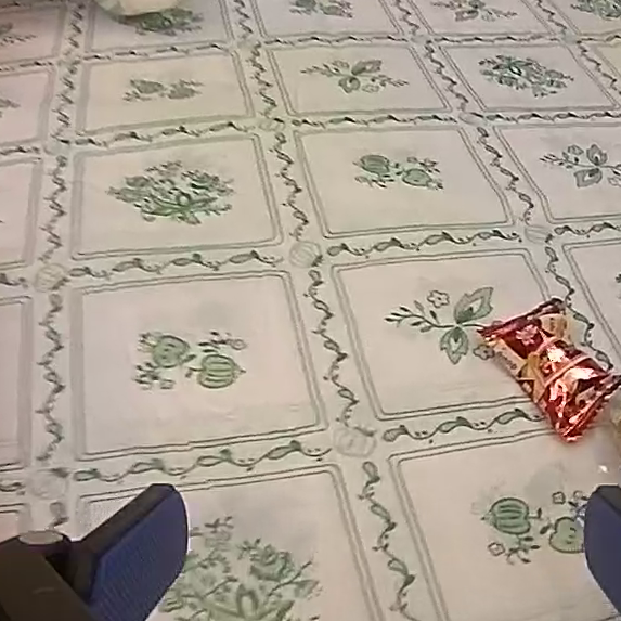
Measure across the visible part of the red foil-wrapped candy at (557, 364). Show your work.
True span ≈ 4.8 cm
Edges: (519, 315), (600, 418)
Span in pixels = sqrt((600 - 519)^2 + (418 - 315)^2) = 131 px
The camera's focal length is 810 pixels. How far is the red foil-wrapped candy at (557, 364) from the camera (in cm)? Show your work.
Distance from the camera = focal length * true span / span in pixels = 810 * 4.8 / 131 = 29.7 cm
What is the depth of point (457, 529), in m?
0.244
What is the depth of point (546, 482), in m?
0.259
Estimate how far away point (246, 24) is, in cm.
44.8
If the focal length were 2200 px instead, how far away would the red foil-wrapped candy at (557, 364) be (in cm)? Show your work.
Distance from the camera = focal length * true span / span in pixels = 2200 * 4.8 / 131 = 80.6 cm
